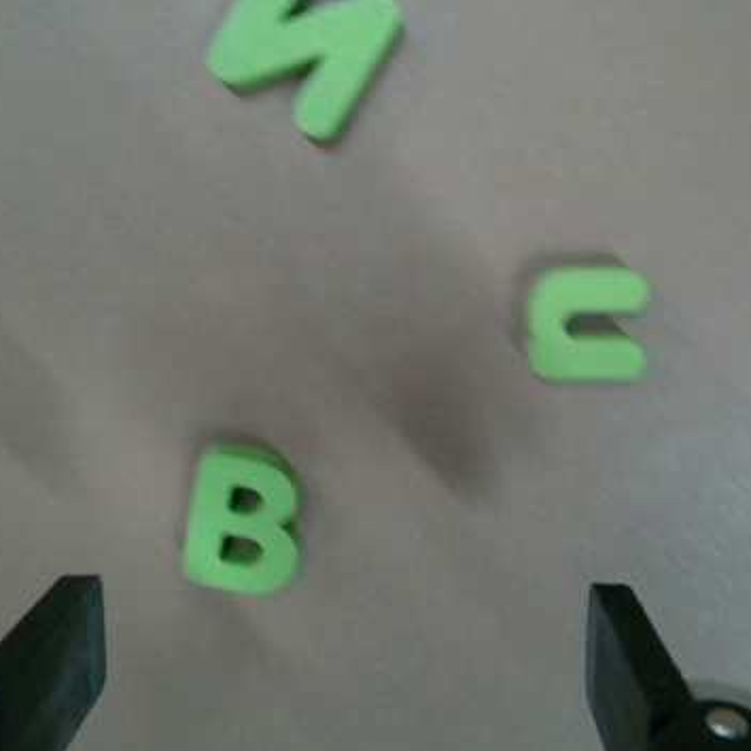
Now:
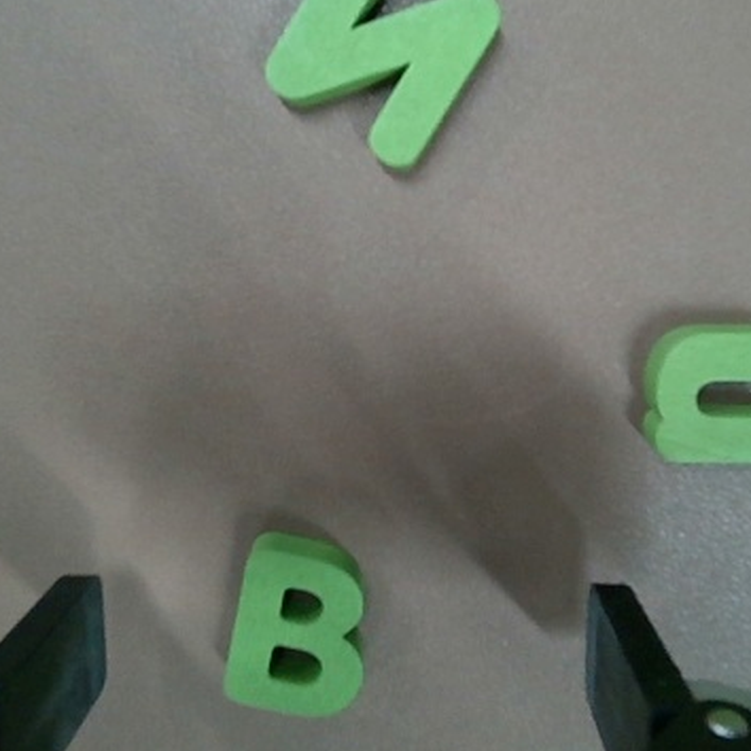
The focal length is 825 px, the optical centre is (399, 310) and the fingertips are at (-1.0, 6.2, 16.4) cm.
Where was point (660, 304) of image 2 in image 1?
[537, 247]
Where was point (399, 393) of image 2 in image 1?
[325, 324]
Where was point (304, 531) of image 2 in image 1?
[248, 439]
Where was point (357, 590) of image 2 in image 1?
[291, 489]
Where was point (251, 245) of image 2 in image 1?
[200, 202]
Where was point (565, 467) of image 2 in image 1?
[461, 383]
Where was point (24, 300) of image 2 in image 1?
[12, 250]
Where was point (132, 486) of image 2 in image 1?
[105, 400]
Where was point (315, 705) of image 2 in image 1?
[258, 584]
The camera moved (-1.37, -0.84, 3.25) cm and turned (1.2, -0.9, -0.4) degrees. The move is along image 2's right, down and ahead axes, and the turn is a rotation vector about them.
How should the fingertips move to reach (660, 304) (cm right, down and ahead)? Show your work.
In image 1: (537, 247)
Lens distortion: small
With the camera's turn undone = (537, 247) rotated by (-1.2, 0.9, 0.4) degrees = (551, 265)
Disparity in x = 551 - 660 = -109 px
Pixels from centre = 551 - 399 = 152 px
Depth = (focal length * move right - pixels from centre * move ahead) / disparity = (825 * (-1.37) - 152 * 3.25) / (-109) = (-1130.25 - 494) / (-109) = -1624.25 / (-109) = 14.9 cm
Right of the camera = (x - centre x) * depth / focal length = (660 - 399) * 14.9 / 825 = 4.7 cm
Down from the camera = (y - centre y) * depth / focal length = (304 - 310) * 14.9 / 825 = -0.1 cm
Offset = (right, down, depth) - fingertips = (4.7, -0.1, 14.9) - (-1.0, 6.2, 16.4) = (5.7, -6.3, -1.5) cm
Would the fingertips close on that exact spot? no
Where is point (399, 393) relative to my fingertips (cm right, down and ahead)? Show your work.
In image 1: (325, 324)
Lens distortion: small
With the camera's turn undone = (325, 324) rotated by (-1.2, 0.9, 0.4) degrees = (338, 341)
Disparity in x = 338 - 399 = -61 px
Pixels from centre = 338 - 399 = -61 px
Depth = (focal length * move right - pixels from centre * move ahead) / disparity = (825 * (-1.37) - (-61) * 3.25) / (-61) = (-1130.25 - (-198.25)) / (-61) = -932 / (-61) = 15.3 cm
Right of the camera = (x - centre x) * depth / focal length = (399 - 399) * 15.3 / 825 = 0.0 cm
Down from the camera = (y - centre y) * depth / focal length = (393 - 310) * 15.3 / 825 = 1.5 cm
Offset = (right, down, depth) - fingertips = (0.0, 1.5, 15.3) - (-1.0, 6.2, 16.4) = (1.0, -4.7, -1.1) cm
Would the fingertips close on that exact spot? no
